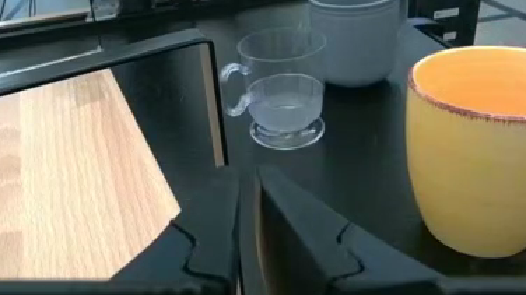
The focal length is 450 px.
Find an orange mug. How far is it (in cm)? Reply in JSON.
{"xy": [473, 157], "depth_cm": 22.6}
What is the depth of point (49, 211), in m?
0.288
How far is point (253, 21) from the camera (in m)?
0.679
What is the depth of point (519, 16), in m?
2.842
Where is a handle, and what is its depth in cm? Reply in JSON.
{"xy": [234, 111], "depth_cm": 39.0}
